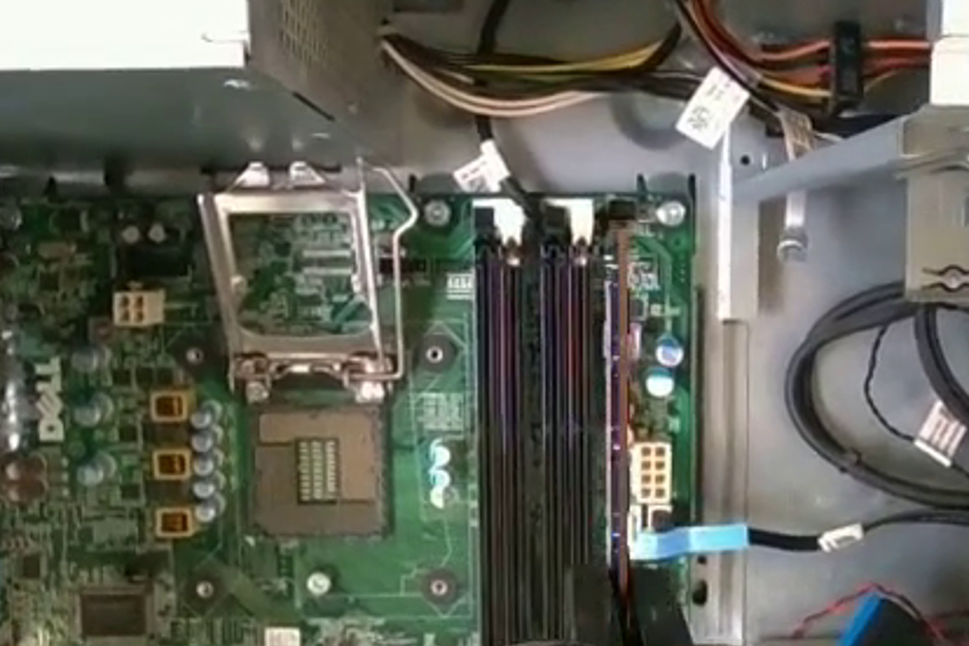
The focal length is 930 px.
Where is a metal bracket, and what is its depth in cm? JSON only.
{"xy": [363, 356], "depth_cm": 28.4}
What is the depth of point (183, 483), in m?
0.291
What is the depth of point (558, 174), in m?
0.294
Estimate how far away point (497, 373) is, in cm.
28.4
